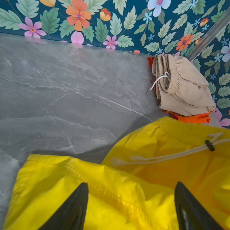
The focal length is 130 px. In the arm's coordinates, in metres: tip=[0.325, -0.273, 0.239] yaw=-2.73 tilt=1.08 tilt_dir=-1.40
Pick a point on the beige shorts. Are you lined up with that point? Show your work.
Beige shorts: pixel (185, 89)
Where the gripper would land, going straight down: (93, 198)
Offset right in the picture ≈ 0.264 m
Offset up in the picture ≈ 0.303 m
Picture right, in the arm's axes = (cos(yaw), sin(yaw)) = (cos(-2.73), sin(-2.73)) = (-0.916, -0.400)
Picture up, in the arm's axes = (-sin(yaw), cos(yaw)) = (0.400, -0.916)
Move = offset right × picture right + offset up × picture up = 0.264 × (-0.916, -0.400) + 0.303 × (0.400, -0.916) = (-0.121, -0.383) m
New position = tip + move = (0.325, -0.273) + (-0.121, -0.383) = (0.204, -0.656) m
Length of the move = √((-0.121)² + (-0.383)²) = 0.402 m
Lined up (within 0.02 m)? 0.402 ≥ 0.02, so no
